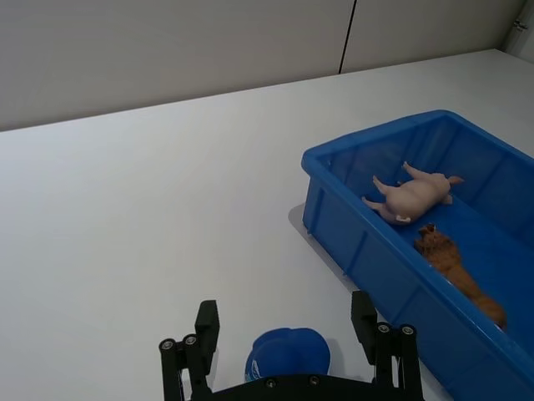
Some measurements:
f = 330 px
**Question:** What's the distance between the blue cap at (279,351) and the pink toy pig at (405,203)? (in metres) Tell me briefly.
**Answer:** 0.169 meters or so.

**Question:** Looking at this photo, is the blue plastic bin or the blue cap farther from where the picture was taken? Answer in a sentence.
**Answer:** The blue plastic bin is further away.

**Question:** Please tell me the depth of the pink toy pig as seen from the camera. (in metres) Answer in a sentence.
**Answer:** I'd say 0.275 meters.

